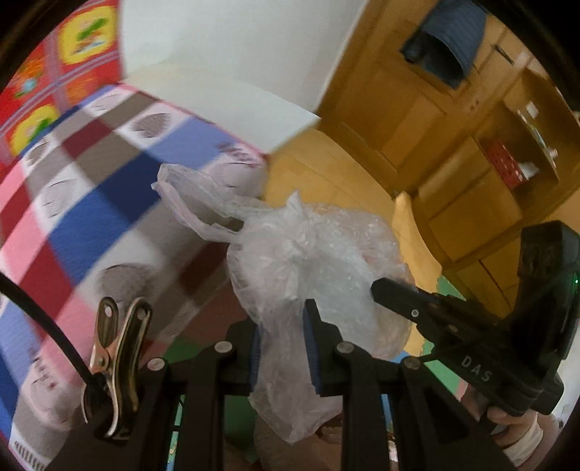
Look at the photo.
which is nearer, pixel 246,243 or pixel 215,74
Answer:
pixel 246,243
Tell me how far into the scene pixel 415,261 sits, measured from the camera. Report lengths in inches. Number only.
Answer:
47.3
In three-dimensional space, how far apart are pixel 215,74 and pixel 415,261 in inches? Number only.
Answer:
53.8
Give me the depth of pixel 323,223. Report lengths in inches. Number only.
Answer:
5.8
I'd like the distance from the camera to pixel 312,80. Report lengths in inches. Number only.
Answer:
40.6
